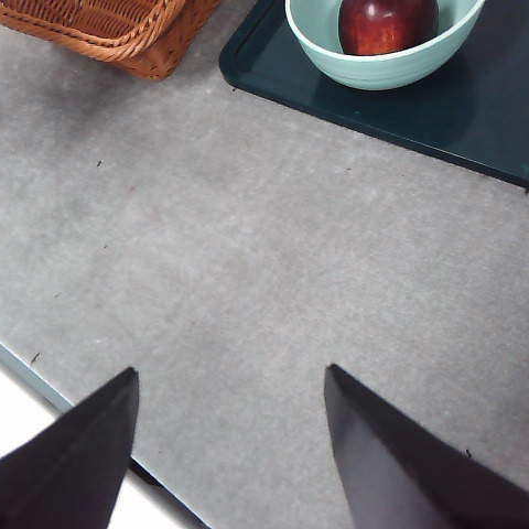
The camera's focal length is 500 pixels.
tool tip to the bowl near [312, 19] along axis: 27 cm
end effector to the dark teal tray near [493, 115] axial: 22 cm
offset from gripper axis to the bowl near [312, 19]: 6 cm to the right, 10 cm up
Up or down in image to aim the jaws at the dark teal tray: Up
